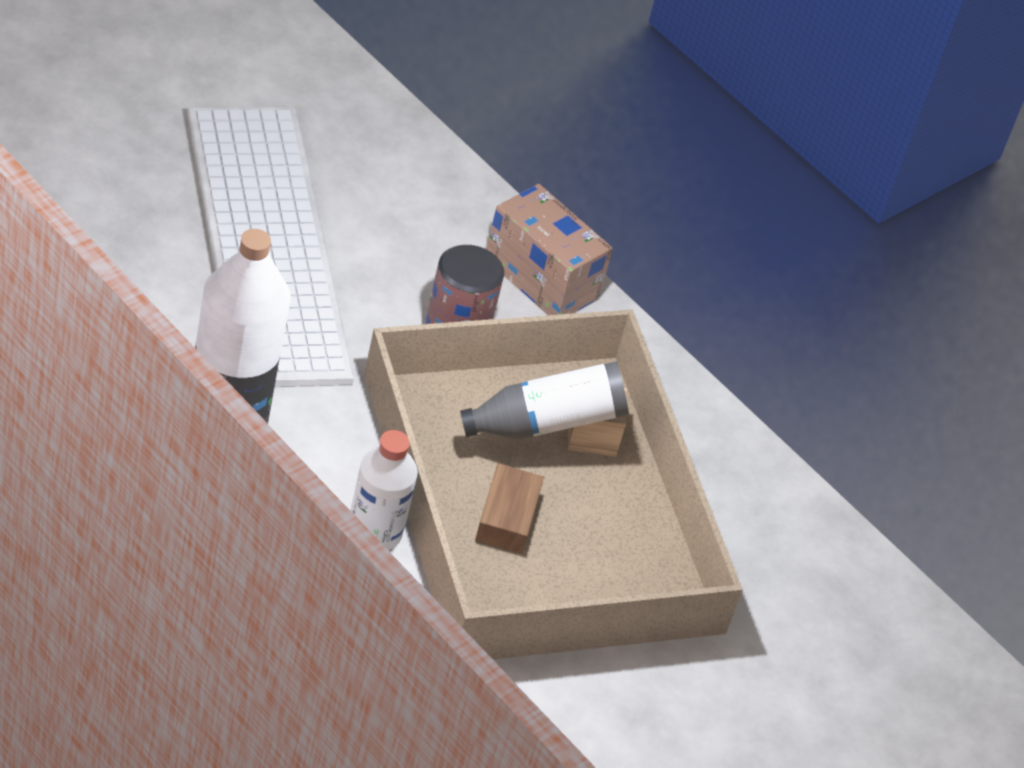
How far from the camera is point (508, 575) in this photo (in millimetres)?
3124

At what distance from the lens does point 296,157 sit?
3475 mm

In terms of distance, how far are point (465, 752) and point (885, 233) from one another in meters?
2.267

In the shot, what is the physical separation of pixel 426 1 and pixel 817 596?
1794 mm

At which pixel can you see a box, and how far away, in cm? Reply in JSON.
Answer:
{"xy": [548, 252], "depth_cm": 334.5}

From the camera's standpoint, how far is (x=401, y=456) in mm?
3033

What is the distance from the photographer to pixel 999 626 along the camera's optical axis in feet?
13.236

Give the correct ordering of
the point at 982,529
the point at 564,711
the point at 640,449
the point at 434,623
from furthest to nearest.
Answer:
the point at 982,529 → the point at 640,449 → the point at 564,711 → the point at 434,623

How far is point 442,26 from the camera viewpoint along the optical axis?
4.671m

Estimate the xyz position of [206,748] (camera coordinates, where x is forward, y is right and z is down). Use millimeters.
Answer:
(2777, -285, 340)

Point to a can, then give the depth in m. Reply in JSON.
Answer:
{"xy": [465, 285], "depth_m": 3.250}

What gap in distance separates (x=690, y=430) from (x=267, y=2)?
810 mm

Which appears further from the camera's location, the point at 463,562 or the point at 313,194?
the point at 313,194

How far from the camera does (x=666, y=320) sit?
431.8 centimetres

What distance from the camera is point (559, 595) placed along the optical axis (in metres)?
3.118

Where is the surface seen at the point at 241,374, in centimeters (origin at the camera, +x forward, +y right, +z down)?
(303.5, -27.6, -1.0)

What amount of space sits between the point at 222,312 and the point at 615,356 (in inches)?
22.06

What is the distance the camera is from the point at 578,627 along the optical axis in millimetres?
3046
